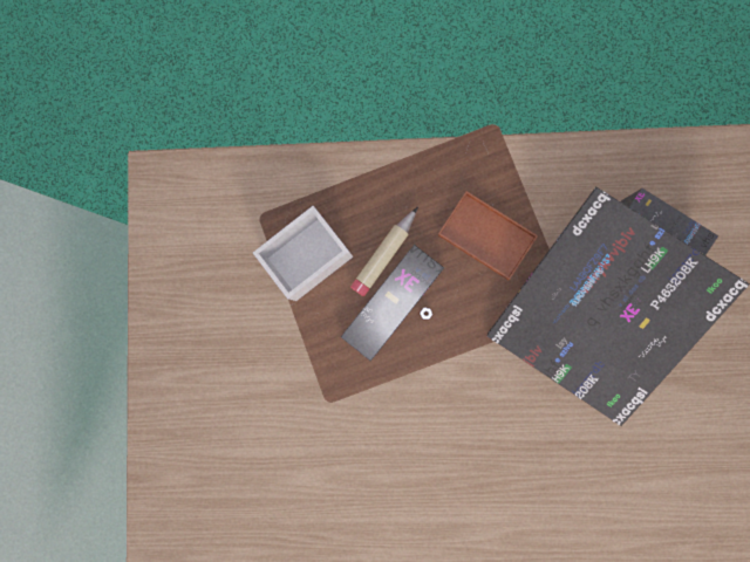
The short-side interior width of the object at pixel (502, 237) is 0.049 m.
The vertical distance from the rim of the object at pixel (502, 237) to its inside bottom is 0.008 m.
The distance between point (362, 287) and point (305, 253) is 0.071 m.
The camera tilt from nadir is 5 degrees.
